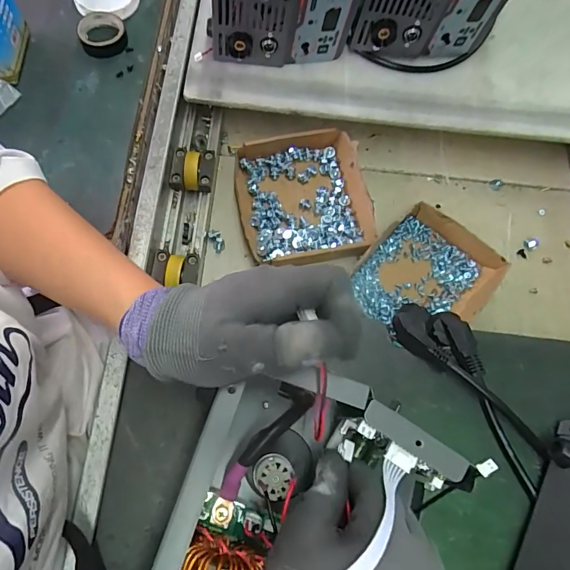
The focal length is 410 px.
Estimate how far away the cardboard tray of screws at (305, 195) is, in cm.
53.6
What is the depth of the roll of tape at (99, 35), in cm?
52.7
